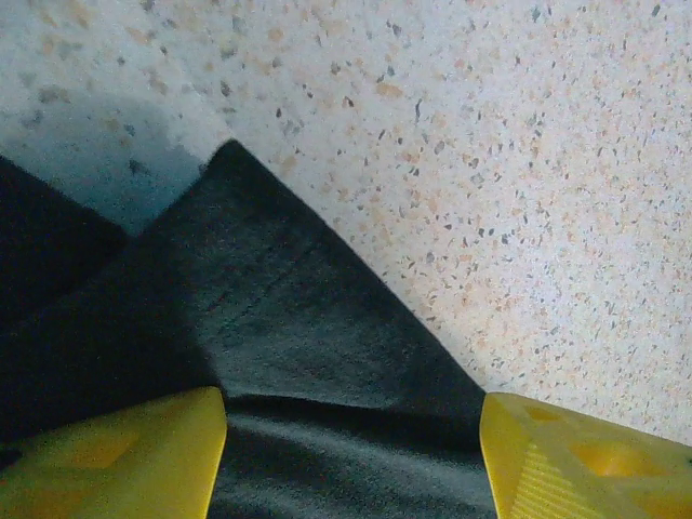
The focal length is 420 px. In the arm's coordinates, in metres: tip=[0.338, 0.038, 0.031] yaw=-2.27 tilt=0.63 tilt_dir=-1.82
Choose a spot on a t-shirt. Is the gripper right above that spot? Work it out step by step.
T-shirt: at (292, 324)
Spot straight below the gripper: (312, 378)
Offset right in the picture ≈ -0.006 m
Offset up in the picture ≈ 0.017 m
Picture right, in the arm's axes = (cos(yaw), sin(yaw)) = (cos(-2.27), sin(-2.27)) = (-0.644, -0.765)
Picture up, in the arm's axes = (-sin(yaw), cos(yaw)) = (0.765, -0.644)
Move = offset right · picture right + offset up · picture up = -0.006 · (-0.644, -0.765) + 0.017 · (0.765, -0.644) = (0.017, -0.006) m
Target = tip + move = (0.338, 0.038) + (0.017, -0.006) = (0.355, 0.032) m
Distance to move = √(0.017² + (-0.006)²) = 0.018 m
Lined up (within 0.02 m)? 0.018 < 0.02, so yes
